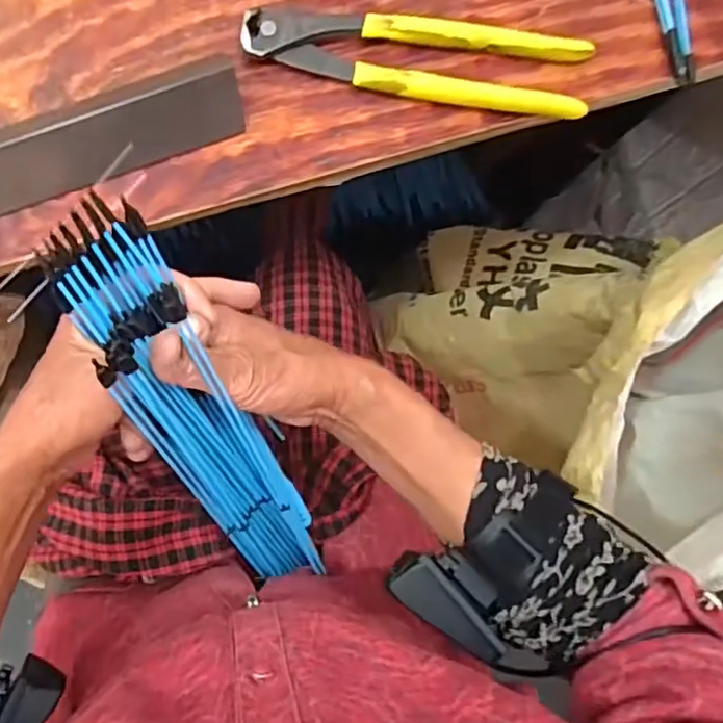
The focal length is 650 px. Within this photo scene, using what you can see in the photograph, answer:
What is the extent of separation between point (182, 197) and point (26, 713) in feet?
1.022

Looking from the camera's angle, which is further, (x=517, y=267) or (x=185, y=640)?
(x=517, y=267)

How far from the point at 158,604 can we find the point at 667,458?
0.480 meters

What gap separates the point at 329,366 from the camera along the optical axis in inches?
14.24

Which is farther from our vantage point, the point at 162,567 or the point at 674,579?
the point at 162,567

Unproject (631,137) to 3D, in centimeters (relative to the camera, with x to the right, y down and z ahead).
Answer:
(39.8, -34.2, 112.0)

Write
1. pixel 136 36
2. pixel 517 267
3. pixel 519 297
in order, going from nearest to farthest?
pixel 136 36 < pixel 519 297 < pixel 517 267

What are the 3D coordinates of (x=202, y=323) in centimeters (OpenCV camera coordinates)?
(-8.7, -2.0, 33.9)

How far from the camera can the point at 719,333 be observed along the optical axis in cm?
71.5

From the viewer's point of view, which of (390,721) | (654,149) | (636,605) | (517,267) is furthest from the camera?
(654,149)

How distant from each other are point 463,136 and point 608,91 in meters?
0.089

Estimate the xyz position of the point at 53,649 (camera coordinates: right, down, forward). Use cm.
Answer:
(-24.5, 23.0, 47.6)

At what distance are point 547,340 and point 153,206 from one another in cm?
44.7

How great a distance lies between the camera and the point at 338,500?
21.10 inches

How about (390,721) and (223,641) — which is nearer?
(390,721)

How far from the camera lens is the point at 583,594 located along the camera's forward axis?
1.162 feet

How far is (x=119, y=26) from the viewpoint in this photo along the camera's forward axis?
0.399m

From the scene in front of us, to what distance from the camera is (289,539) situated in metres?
0.471

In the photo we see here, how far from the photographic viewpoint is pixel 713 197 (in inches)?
40.29

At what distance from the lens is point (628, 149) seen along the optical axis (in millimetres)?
1128

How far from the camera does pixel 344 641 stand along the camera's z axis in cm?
33.5

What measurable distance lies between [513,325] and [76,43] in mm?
492

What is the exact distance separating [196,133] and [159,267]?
10.8 cm
